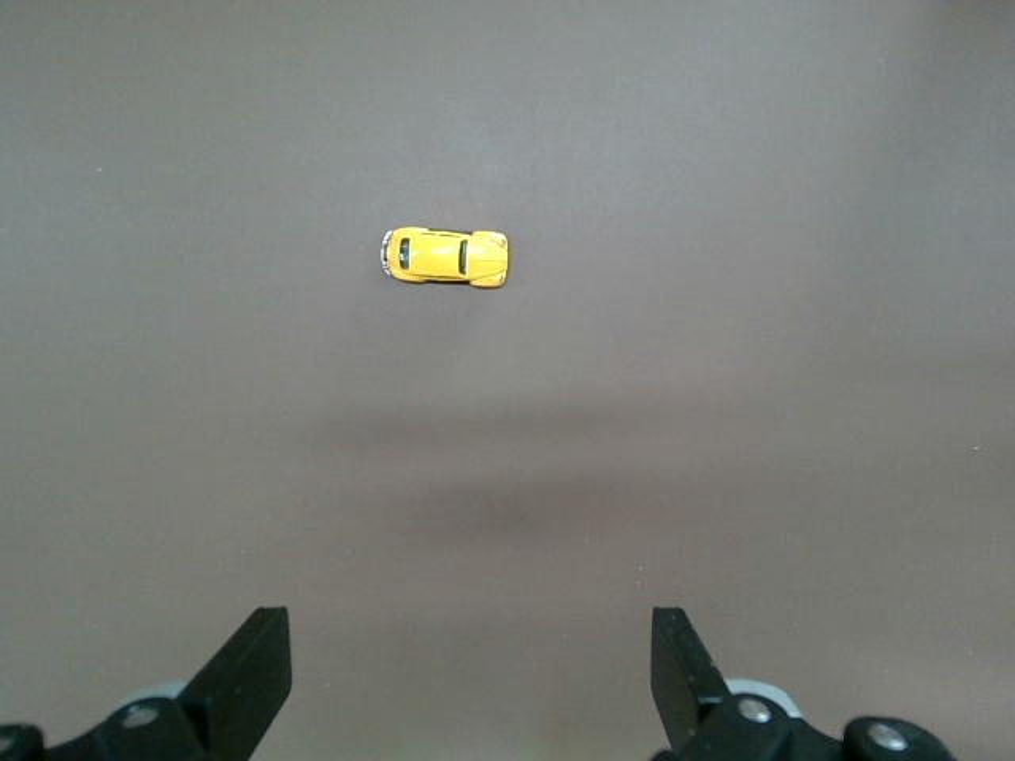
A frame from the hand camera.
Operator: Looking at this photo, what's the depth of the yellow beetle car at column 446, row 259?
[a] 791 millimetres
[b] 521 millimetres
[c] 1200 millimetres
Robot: b
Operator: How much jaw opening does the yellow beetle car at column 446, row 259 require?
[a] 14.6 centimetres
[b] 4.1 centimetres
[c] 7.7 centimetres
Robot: b
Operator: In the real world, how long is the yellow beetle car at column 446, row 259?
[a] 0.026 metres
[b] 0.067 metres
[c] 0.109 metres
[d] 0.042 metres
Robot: c
